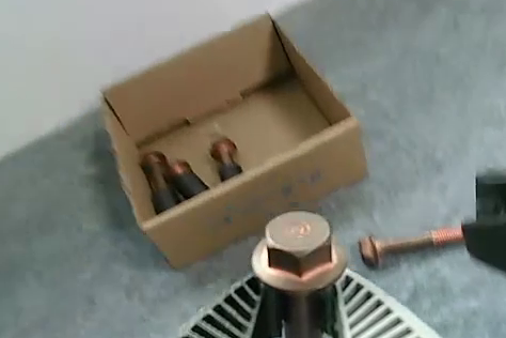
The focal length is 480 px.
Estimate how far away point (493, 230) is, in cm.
16.9
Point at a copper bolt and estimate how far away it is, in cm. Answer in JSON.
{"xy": [374, 249], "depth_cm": 29.9}
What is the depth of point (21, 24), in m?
0.383
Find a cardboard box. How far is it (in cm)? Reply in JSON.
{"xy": [246, 87], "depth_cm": 41.4}
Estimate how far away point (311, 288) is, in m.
0.112
